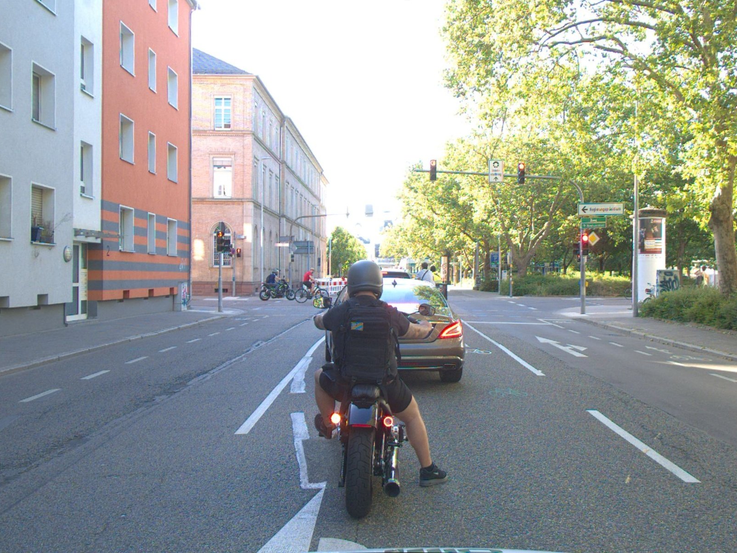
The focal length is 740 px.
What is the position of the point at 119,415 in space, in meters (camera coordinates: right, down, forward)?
(-2.82, 1.51, 8.62)

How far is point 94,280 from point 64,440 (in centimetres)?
1584

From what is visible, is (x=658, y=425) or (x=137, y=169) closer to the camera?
(x=658, y=425)

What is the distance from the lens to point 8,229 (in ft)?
55.7

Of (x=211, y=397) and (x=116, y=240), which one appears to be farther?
(x=116, y=240)

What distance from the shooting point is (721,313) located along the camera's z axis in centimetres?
1981

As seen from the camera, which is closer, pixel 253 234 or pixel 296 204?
pixel 253 234

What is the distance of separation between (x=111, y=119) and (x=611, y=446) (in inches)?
781

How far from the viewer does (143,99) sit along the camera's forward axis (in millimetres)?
25638

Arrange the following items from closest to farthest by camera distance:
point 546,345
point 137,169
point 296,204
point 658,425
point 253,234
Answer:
1. point 658,425
2. point 546,345
3. point 137,169
4. point 253,234
5. point 296,204

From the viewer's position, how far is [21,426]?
315 inches

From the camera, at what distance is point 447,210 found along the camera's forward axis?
7021 cm

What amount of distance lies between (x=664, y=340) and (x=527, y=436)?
12.9 metres

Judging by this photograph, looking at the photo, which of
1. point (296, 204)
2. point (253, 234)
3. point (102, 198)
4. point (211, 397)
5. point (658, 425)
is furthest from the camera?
point (296, 204)

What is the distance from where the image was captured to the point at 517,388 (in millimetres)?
10069

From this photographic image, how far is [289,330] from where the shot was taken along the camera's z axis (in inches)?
832

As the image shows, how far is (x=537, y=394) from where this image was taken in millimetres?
9509

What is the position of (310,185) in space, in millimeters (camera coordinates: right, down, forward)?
(-6241, -9316, 80306)

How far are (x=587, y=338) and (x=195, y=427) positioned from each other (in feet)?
42.8

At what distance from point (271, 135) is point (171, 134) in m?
28.4

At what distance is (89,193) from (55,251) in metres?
3.11

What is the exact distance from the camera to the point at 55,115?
1907 centimetres

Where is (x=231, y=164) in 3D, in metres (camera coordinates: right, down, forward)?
(-8.90, -6.95, 48.79)
